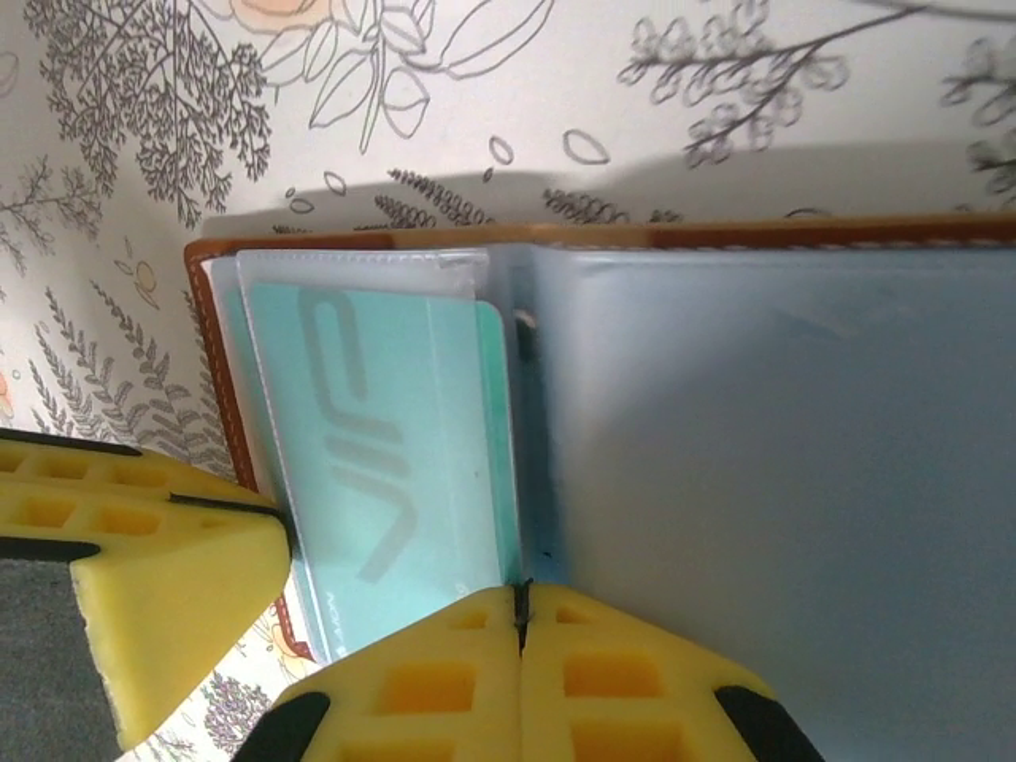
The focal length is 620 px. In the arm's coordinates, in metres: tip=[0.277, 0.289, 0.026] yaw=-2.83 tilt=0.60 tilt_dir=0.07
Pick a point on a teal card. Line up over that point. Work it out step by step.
Teal card: pixel (397, 445)
Where the gripper would land: (544, 592)
Gap right in the image ≈ -0.023 m
Gap up in the image ≈ 0.022 m
Image right, in the arm's axes = (cos(yaw), sin(yaw)) = (cos(-2.83), sin(-2.83)) = (-0.952, -0.307)
Image up, in the arm's axes = (-sin(yaw), cos(yaw)) = (0.307, -0.952)
Move = gap right * image right + gap up * image up = -0.023 * (-0.952, -0.307) + 0.022 * (0.307, -0.952) = (0.029, -0.014) m
Goal = tip + move = (0.277, 0.289) + (0.029, -0.014) = (0.306, 0.275) m
Distance to move = sqrt(0.029^2 + (-0.014)^2) = 0.032 m
Lined up to begin with (within 0.02 m)? 0.032 >= 0.02, so no
